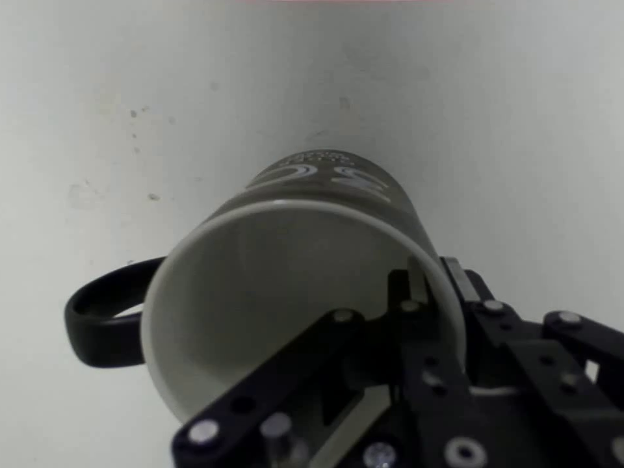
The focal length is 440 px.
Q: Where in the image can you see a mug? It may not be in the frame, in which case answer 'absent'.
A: 303,266
